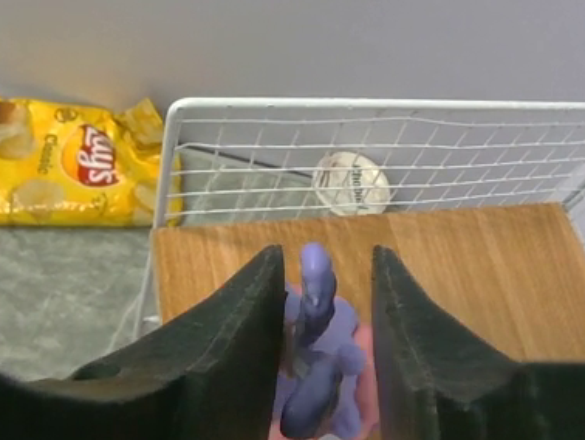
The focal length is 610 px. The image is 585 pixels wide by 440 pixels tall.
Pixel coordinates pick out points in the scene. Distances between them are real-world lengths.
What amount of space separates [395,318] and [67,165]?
25.03 inches

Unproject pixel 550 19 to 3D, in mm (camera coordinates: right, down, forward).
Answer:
(224, -174, 502)

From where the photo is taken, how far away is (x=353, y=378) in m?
0.183

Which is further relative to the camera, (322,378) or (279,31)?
(279,31)

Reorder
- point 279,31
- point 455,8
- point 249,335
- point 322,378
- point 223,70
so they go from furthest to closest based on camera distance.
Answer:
point 223,70, point 279,31, point 455,8, point 322,378, point 249,335

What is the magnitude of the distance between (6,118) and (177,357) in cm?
68.1

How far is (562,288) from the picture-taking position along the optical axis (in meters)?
0.257

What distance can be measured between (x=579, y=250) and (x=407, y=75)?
36.0 centimetres

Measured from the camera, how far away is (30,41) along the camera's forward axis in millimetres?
646

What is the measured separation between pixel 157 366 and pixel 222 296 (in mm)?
31

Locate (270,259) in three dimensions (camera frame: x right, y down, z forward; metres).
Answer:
(-0.005, 0.008, 0.132)

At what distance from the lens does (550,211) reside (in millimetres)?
279

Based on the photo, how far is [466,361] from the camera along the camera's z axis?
0.256ft

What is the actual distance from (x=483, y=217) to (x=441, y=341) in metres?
0.193

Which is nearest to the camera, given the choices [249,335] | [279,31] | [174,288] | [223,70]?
[249,335]

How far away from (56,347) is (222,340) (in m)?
0.567

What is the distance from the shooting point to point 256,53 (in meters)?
0.611

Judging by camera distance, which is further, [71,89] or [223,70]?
[71,89]

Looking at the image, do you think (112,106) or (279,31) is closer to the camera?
(279,31)

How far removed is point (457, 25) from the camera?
531 millimetres

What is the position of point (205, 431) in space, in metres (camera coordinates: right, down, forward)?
(-0.010, 0.024, 0.072)

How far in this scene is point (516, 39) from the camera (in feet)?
1.731

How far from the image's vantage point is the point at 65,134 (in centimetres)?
69.2
